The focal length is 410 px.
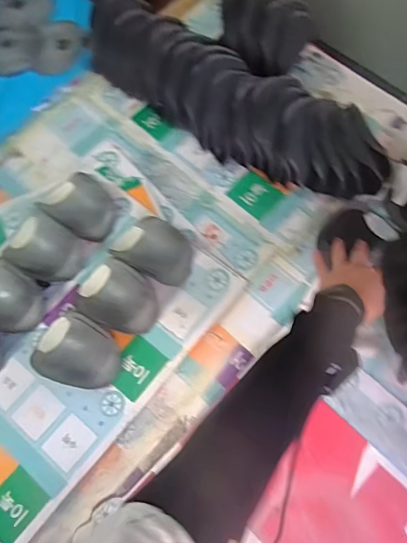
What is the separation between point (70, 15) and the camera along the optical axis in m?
1.098

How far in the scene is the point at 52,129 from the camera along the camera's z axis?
0.889 m

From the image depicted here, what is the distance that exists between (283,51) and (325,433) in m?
0.696

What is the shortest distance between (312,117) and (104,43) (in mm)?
428

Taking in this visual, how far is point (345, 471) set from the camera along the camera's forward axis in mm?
566

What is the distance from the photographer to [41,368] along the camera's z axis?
67.1cm

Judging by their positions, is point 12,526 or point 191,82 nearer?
point 12,526

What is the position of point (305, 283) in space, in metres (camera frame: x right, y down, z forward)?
(0.171, 0.021, 0.683)

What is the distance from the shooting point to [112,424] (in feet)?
2.081

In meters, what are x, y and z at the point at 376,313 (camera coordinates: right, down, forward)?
(0.233, 0.057, 0.539)

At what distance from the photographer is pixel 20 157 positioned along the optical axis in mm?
861

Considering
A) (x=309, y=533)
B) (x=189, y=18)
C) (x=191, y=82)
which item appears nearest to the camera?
(x=309, y=533)

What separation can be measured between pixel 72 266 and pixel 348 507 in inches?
23.08

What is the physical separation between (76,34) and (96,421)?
34.13 inches

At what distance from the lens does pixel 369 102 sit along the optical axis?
84.6 cm

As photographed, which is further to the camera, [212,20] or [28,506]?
[212,20]

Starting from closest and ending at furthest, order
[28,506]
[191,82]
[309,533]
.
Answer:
1. [309,533]
2. [28,506]
3. [191,82]

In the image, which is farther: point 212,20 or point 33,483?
point 212,20

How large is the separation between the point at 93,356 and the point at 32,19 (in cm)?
84.9

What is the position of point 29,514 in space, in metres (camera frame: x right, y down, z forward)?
(-0.252, 0.354, 0.593)

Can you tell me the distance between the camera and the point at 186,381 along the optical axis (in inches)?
25.62

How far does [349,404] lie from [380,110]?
585mm

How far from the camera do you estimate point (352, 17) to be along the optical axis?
2110 mm
